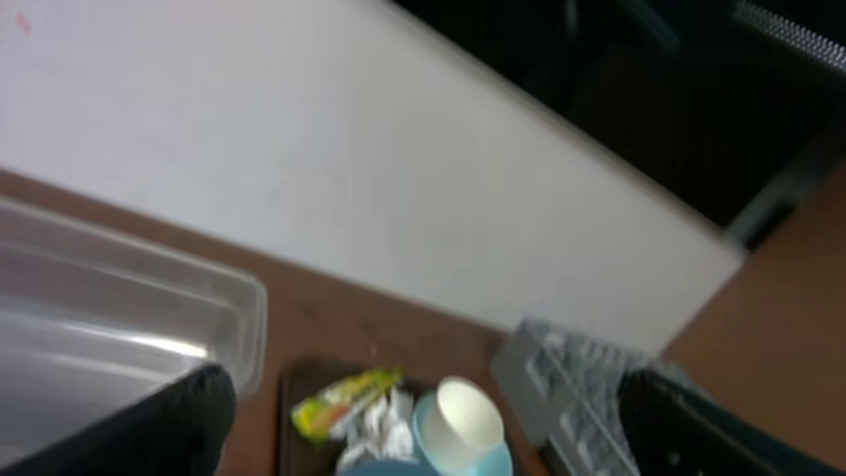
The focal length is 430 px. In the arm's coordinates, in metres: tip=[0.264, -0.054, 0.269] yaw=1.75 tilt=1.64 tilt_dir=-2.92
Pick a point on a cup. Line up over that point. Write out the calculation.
Cup: pixel (463, 430)
Going straight down, the gripper lands: below the picture
Offset right in the picture ≈ 0.169 m
Offset up in the picture ≈ 0.247 m
Picture right, in the arm's axes = (cos(yaw), sin(yaw)) = (cos(1.75), sin(1.75)) = (-0.178, 0.984)
Picture up, in the arm's axes = (-sin(yaw), cos(yaw)) = (-0.984, -0.178)
Move = offset right × picture right + offset up × picture up = 0.169 × (-0.178, 0.984) + 0.247 × (-0.984, -0.178) = (-0.273, 0.122) m
Goal = tip + move = (0.264, -0.054) + (-0.273, 0.122) = (-0.009, 0.068) m
Distance to move = √((-0.273)² + 0.122²) = 0.299 m
Lined up before the move (within 0.02 m)? 0.299 ≥ 0.02, so no
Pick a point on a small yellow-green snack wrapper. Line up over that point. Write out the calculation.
Small yellow-green snack wrapper: pixel (324, 414)
Going straight down, the gripper lands: below the picture
Offset right in the picture ≈ 0.042 m
Offset up in the picture ≈ 0.243 m
Picture right, in the arm's axes = (cos(yaw), sin(yaw)) = (cos(1.75), sin(1.75)) = (-0.178, 0.984)
Picture up, in the arm's axes = (-sin(yaw), cos(yaw)) = (-0.984, -0.178)
Move = offset right × picture right + offset up × picture up = 0.042 × (-0.178, 0.984) + 0.243 × (-0.984, -0.178) = (-0.247, -0.002) m
Goal = tip + move = (0.264, -0.054) + (-0.247, -0.002) = (0.017, -0.056) m
Distance to move = √((-0.247)² + (-0.002)²) = 0.247 m
Lined up before the move (within 0.02 m)? 0.247 ≥ 0.02, so no
